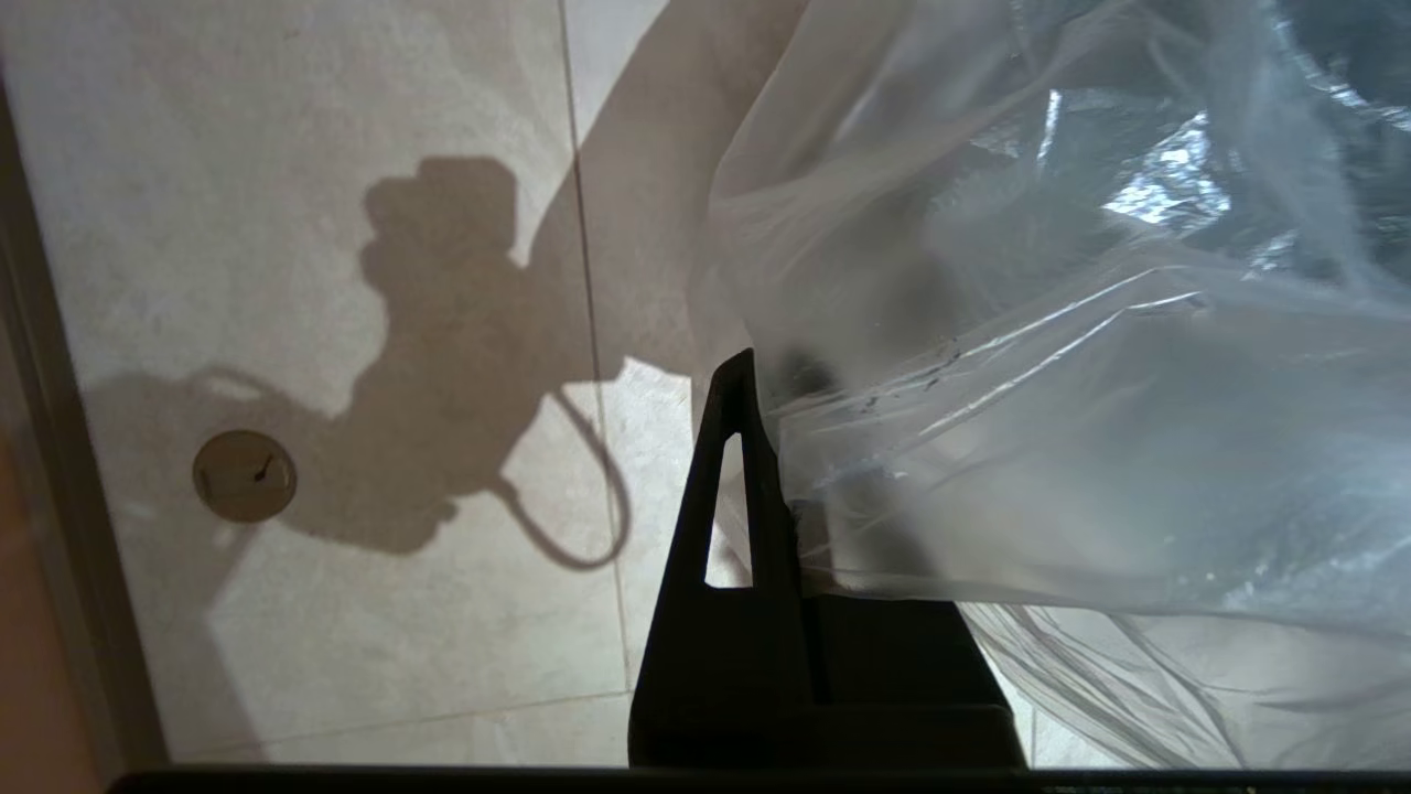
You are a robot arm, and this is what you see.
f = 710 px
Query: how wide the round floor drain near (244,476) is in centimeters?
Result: 6.1 cm
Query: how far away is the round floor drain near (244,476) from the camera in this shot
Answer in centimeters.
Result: 44.5 cm
